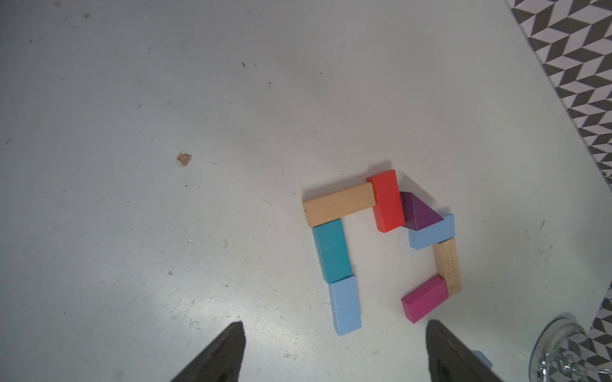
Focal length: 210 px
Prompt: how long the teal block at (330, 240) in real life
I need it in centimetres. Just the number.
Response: 6.1

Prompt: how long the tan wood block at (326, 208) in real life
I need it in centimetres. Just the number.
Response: 7.9

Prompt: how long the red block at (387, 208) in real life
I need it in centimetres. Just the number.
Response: 6.2

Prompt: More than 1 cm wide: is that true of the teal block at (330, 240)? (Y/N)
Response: Y

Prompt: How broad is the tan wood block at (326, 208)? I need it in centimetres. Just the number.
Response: 2.5

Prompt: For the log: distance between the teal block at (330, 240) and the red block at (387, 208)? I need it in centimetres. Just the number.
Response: 7.4

